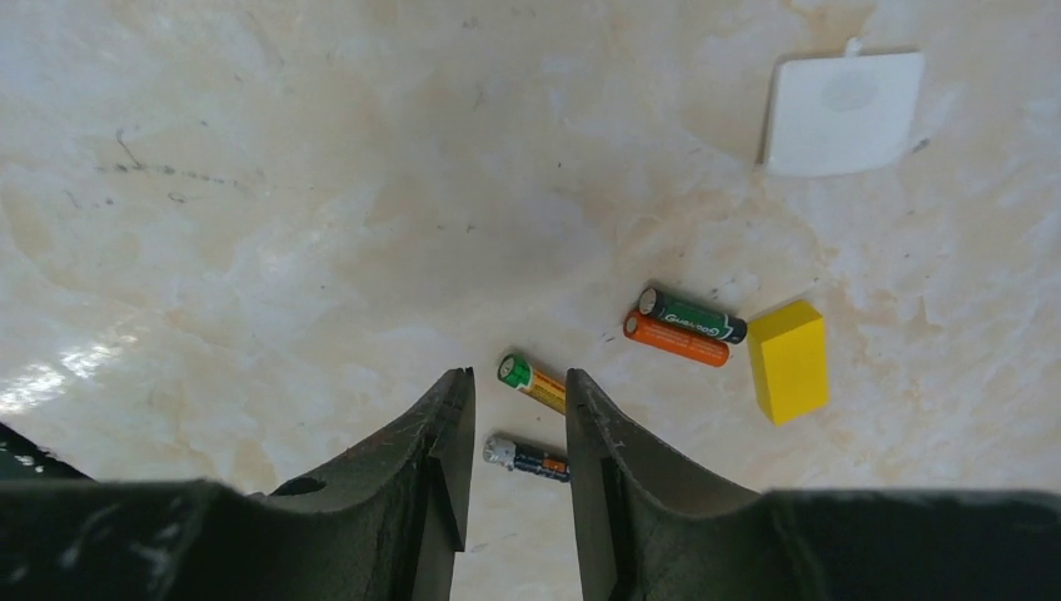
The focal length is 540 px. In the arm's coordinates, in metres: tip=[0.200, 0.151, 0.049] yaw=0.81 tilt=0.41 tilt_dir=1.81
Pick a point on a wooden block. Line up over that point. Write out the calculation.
Wooden block: pixel (786, 334)
Going straight down, the gripper lands at: (492, 310)
Offset right in the picture ~ 0.107 m
Offset up in the picture ~ -0.017 m
Picture right, in the arm's axes = (cos(yaw), sin(yaw)) = (cos(0.81), sin(0.81)) = (0.689, 0.724)
Picture up, in the arm's axes = (-sin(yaw), cos(yaw)) = (-0.724, 0.689)
Move = offset right * picture right + offset up * picture up = 0.107 * (0.689, 0.724) + (-0.017) * (-0.724, 0.689) = (0.086, 0.066) m
Goal = tip + move = (0.200, 0.151) + (0.086, 0.066) = (0.286, 0.217) m
Distance to move = sqrt(0.086**2 + 0.066**2) = 0.108 m
Lined up to begin with (within 0.02 m)? 0.108 >= 0.02, so no
